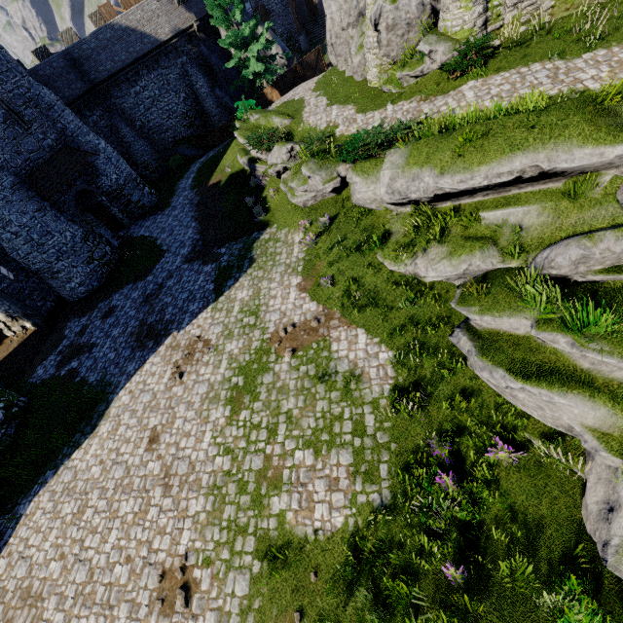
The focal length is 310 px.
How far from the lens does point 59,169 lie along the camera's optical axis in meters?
20.7

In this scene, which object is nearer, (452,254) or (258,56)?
(452,254)

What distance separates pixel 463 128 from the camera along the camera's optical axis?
358 inches

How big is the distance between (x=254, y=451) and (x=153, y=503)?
12.1 ft

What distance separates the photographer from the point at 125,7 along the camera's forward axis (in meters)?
27.0

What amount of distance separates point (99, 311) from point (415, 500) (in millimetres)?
20051

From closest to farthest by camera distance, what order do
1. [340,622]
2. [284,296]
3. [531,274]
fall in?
[340,622], [531,274], [284,296]

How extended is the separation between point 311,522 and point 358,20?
25406mm

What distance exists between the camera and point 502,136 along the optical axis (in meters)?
8.26

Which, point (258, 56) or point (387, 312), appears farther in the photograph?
point (258, 56)

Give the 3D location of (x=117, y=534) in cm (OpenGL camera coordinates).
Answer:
(-603, -694, -968)

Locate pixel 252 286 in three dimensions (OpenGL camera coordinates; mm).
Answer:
(-2740, 1155, -14492)

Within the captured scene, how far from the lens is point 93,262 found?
21094 millimetres

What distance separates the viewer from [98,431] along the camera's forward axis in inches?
504

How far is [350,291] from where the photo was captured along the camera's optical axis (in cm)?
1183

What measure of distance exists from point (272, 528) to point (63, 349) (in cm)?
1711

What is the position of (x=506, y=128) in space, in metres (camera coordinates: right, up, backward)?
(5.15, 4.82, -8.22)

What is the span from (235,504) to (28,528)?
864cm

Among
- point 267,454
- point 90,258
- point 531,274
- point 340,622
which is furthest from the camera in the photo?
point 90,258

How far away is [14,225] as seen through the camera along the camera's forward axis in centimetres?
1795

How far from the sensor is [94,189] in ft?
77.2

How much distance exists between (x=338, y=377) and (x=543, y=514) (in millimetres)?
5727

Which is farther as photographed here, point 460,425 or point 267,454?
point 267,454
